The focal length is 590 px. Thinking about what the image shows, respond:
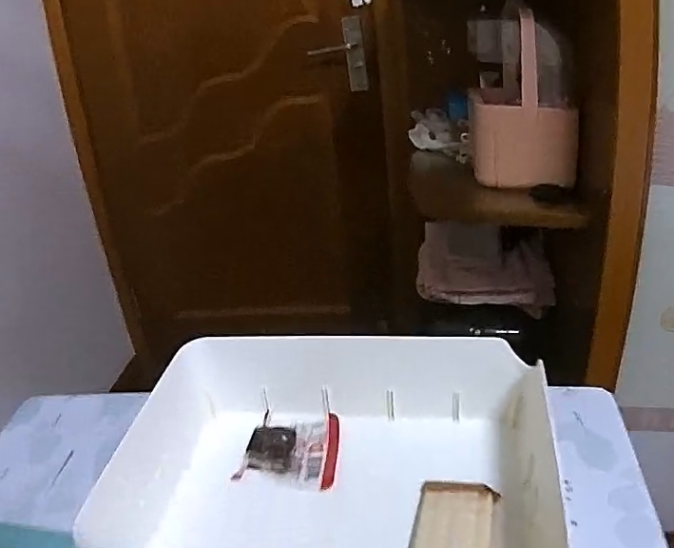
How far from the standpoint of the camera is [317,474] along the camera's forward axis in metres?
0.461

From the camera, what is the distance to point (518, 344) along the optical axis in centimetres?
115.8

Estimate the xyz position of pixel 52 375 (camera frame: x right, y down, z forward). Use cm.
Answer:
(-74.3, 22.9, 137.5)

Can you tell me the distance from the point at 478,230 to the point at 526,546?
40.46 inches

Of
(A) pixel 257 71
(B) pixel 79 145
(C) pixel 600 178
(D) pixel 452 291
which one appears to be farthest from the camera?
(B) pixel 79 145

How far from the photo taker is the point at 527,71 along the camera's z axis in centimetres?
85.5

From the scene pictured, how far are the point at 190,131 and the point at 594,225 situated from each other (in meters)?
1.043

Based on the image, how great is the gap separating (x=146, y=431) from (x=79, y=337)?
122.4 centimetres

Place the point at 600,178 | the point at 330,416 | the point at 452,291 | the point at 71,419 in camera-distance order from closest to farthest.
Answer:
the point at 330,416
the point at 71,419
the point at 600,178
the point at 452,291

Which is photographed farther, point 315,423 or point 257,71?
point 257,71

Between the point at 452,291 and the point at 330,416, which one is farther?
the point at 452,291

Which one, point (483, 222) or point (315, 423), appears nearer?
point (315, 423)

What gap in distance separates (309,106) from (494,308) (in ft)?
2.203

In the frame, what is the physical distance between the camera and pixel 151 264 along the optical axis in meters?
1.673

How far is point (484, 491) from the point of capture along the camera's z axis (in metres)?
0.406

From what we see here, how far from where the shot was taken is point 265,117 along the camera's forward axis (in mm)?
1436

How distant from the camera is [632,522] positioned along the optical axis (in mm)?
376

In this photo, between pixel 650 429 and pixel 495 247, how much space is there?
20.18 inches

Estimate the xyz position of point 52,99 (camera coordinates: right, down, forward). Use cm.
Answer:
(-74.8, -51.8, 140.3)

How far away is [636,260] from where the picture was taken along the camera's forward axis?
0.788m

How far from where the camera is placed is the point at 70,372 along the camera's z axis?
4.764ft

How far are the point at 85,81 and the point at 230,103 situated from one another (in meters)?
0.424

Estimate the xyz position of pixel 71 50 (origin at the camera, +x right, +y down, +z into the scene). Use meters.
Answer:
(-0.701, -0.655, 1.401)
